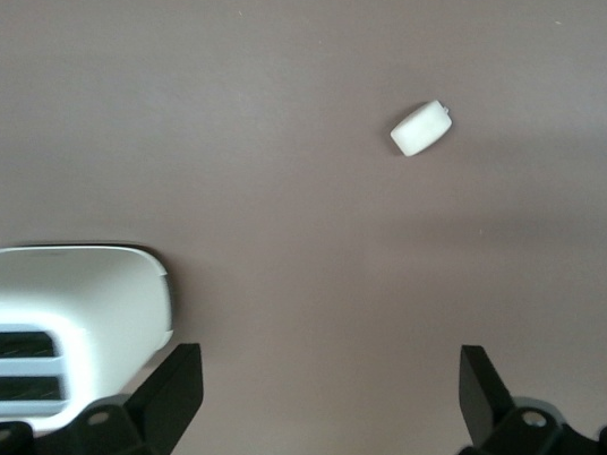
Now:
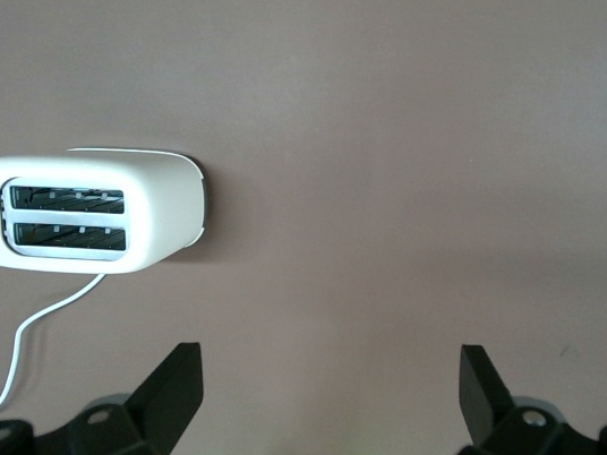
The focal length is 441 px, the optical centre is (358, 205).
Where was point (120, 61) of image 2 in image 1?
[50, 139]
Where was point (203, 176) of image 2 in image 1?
[163, 270]
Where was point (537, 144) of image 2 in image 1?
[557, 208]
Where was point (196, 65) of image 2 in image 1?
[144, 139]
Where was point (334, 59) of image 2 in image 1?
[312, 123]
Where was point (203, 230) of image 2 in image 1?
[170, 332]
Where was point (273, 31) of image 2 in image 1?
[235, 93]
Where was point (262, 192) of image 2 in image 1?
[237, 283]
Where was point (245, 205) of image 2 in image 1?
[217, 299]
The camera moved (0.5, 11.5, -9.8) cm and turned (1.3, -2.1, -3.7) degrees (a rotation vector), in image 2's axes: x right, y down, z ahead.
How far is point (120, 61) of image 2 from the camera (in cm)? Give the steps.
Match in image 1: (50, 139)
Lens distortion: small
Corrected for the turn = (50, 139) rotated by (-1.3, 2.1, 3.7) degrees = (79, 132)
Parallax in y = 132 - 61 = 71 px
Pixels from centre = 132 - 205 = -73 px
Depth = (focal length * move down - pixels from centre * move ahead) / parallax = (441 * 11.5 - (-73) * (-9.8)) / 71 = (5071.5 - 715.4) / 71 = 4356.1 / 71 = 61.4 cm
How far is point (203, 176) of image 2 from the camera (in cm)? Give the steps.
Match in image 1: (163, 270)
Lens distortion: small
Corrected for the turn = (163, 270) rotated by (-1.3, 2.1, 3.7) degrees = (177, 267)
Parallax in y = 267 - 176 = 91 px
Pixels from centre = 267 - 205 = 62 px
Depth = (focal length * move down - pixels from centre * move ahead) / parallax = (441 * 11.5 - 62 * (-9.8)) / 91 = (5071.5 - (-607.6)) / 91 = 5679.1 / 91 = 62.4 cm
